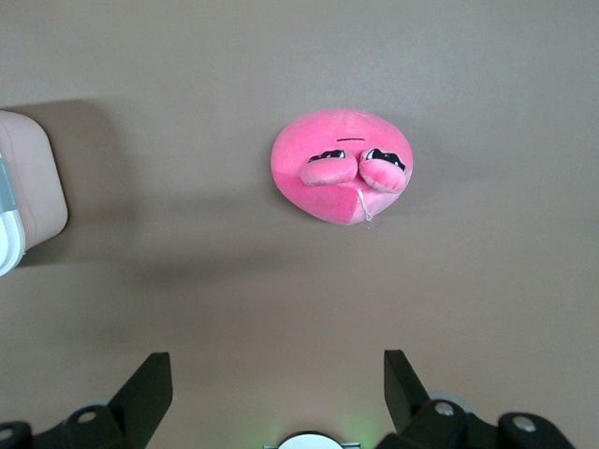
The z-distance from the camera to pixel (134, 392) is 11.9 cm.
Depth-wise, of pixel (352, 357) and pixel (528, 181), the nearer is pixel (528, 181).
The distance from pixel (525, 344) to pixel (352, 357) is 30.1 cm.
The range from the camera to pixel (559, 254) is 58.1 cm.
